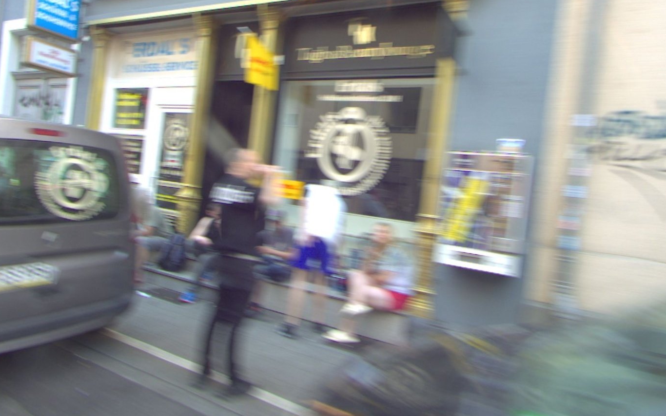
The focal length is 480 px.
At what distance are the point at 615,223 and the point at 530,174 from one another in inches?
30.8

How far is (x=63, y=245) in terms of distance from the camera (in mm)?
3412

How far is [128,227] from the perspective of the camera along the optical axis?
386cm

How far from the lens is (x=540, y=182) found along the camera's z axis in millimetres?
4334

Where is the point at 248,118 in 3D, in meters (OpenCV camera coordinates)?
(-1.32, -1.35, 7.50)

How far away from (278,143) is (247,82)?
1.01m

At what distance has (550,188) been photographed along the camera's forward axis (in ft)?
14.1

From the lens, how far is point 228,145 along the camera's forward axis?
7.02 meters

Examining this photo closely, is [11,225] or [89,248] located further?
[89,248]

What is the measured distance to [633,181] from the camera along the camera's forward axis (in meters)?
4.00

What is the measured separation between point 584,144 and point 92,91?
7.15m

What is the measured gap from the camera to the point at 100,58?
307 inches

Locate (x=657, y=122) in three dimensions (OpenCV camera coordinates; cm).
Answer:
(264, -67, 392)

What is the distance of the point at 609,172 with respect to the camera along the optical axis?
4.12 m

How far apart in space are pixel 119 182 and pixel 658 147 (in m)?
4.34

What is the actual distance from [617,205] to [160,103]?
6.15 m

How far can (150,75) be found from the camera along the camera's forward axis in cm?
747

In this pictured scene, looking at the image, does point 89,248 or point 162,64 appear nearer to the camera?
point 89,248

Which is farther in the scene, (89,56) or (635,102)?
(89,56)

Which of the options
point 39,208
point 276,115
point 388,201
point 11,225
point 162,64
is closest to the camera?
point 11,225

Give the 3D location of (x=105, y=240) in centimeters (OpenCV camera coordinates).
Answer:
(-175, 24, 368)

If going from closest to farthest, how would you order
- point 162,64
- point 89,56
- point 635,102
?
point 635,102 < point 162,64 < point 89,56

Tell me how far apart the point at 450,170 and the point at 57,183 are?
3.21 m
